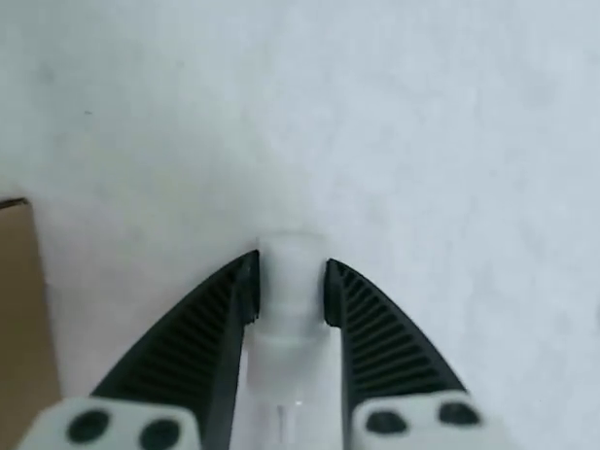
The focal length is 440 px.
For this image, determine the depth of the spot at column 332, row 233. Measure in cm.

15.3 centimeters

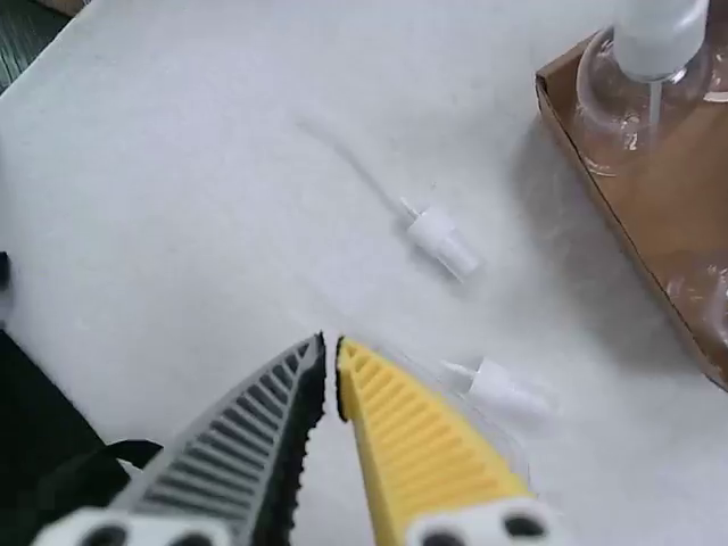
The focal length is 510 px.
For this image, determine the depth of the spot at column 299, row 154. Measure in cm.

32.2 centimeters

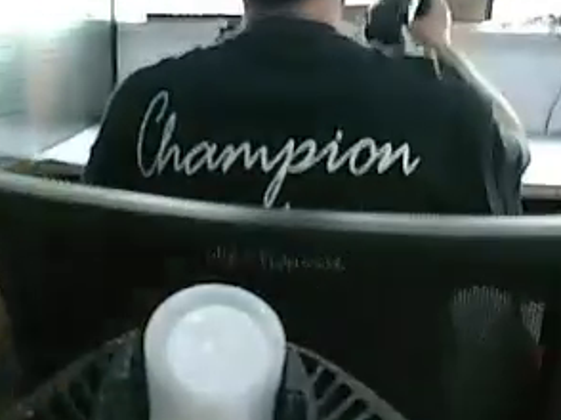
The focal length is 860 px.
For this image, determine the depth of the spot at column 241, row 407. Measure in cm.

12.9 centimeters

